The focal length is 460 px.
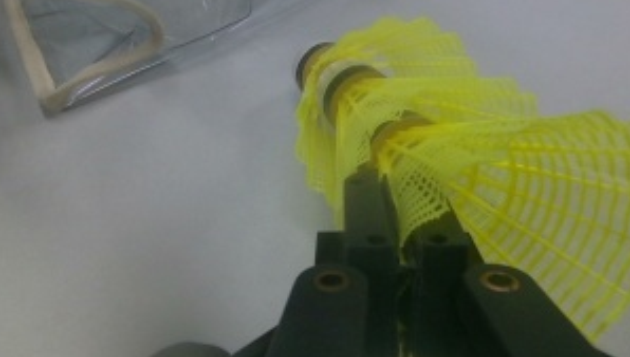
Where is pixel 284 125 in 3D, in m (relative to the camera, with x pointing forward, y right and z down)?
(0.201, -0.013, -0.023)

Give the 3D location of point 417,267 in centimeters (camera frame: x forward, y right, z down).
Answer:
(7.6, 1.7, 1.5)

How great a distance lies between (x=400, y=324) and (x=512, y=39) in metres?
0.175

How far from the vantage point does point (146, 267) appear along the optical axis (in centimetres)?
16.7

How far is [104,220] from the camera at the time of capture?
0.612 feet

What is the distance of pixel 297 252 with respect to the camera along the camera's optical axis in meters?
0.158

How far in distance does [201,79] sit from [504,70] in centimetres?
14.5

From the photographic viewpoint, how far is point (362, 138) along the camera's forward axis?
0.382 ft

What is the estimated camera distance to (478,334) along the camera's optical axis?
62mm

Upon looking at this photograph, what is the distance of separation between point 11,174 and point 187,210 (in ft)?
0.318

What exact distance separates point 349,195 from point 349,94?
0.057 metres

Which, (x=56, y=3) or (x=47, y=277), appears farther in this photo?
(x=56, y=3)

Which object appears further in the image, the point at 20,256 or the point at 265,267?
the point at 20,256

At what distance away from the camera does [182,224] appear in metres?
0.176

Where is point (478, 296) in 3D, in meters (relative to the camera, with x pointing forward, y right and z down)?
(0.064, 0.023, 0.017)

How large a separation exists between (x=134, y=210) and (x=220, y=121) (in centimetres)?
5.4

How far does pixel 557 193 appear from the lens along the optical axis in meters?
0.124

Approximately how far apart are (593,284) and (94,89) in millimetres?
237

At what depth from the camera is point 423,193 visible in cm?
9.0

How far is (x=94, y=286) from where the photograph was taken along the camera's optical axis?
167 millimetres

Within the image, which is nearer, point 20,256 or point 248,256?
point 248,256

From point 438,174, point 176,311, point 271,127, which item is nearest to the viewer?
point 438,174

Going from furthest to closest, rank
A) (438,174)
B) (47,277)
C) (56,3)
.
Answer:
1. (56,3)
2. (47,277)
3. (438,174)
